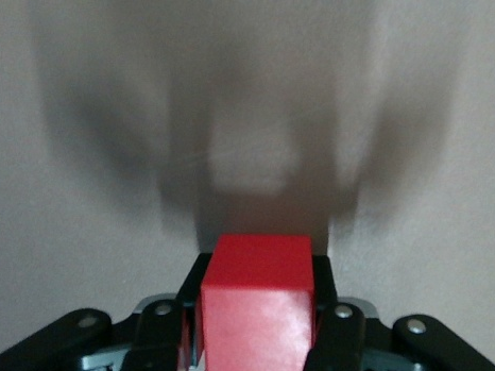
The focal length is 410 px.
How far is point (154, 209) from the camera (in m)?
0.149
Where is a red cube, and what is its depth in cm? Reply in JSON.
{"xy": [258, 282], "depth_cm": 12.5}
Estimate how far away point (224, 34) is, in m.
0.128
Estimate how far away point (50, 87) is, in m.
0.137
